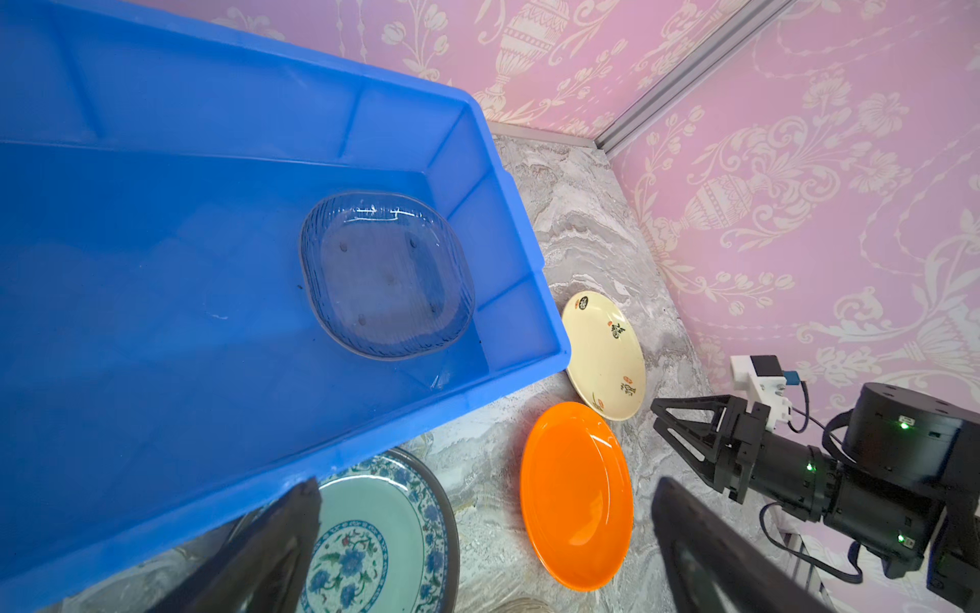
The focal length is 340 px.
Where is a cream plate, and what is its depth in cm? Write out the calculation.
Pixel: (607, 371)
Edges: (599, 294), (610, 419)
Apparent span = sqrt((610 - 599)^2 + (419 - 294)^2) = 125 px
Physical span ≈ 15.0 cm
Distance from the camera = focal length * physical span / apparent span = 340 * 15.0 / 125 = 40.8 cm
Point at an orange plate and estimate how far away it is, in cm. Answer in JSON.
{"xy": [577, 490], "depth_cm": 34.7}
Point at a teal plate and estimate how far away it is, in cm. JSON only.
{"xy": [386, 552], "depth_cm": 23.8}
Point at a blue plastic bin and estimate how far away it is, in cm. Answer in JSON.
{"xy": [181, 392], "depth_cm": 20.4}
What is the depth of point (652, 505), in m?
0.096
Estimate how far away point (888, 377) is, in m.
0.471
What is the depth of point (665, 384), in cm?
50.6
